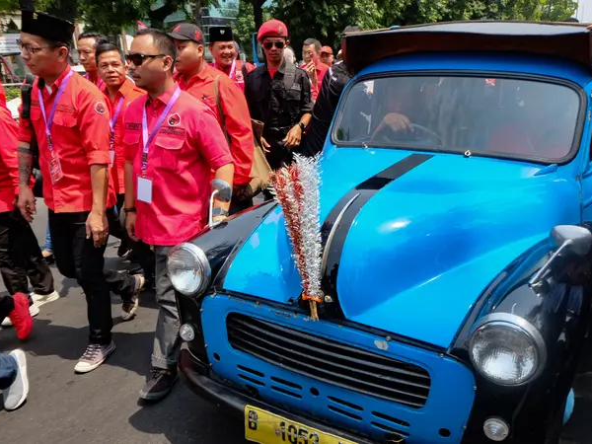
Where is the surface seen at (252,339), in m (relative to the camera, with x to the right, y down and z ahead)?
(-0.20, 0.55, 2.54)

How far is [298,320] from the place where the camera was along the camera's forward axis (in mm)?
2338

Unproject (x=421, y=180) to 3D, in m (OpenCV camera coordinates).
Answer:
(0.66, -0.22, 2.85)

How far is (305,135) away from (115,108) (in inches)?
71.4

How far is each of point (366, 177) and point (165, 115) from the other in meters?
1.26

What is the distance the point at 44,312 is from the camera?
4960mm

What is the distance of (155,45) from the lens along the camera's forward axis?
10.4 feet

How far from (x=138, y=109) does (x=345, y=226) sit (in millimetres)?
1728

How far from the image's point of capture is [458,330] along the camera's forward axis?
6.73 feet

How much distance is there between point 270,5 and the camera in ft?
65.2

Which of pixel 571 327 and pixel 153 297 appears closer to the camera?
pixel 571 327

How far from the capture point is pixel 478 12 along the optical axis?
34.3 metres

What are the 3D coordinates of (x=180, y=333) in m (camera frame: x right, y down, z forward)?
(-0.59, 0.57, 2.81)

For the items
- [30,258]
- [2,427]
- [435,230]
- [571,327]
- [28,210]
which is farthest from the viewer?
[30,258]

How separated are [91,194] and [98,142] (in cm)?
42

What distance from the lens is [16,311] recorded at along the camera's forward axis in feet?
13.6

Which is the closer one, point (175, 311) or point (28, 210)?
point (175, 311)

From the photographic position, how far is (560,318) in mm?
1964

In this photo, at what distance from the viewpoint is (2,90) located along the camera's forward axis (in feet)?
15.0

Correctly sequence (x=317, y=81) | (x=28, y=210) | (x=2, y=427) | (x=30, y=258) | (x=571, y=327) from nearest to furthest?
(x=571, y=327), (x=2, y=427), (x=28, y=210), (x=30, y=258), (x=317, y=81)

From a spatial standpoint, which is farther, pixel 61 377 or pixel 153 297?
pixel 153 297

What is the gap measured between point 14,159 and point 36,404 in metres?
1.91

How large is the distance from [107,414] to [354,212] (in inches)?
79.2
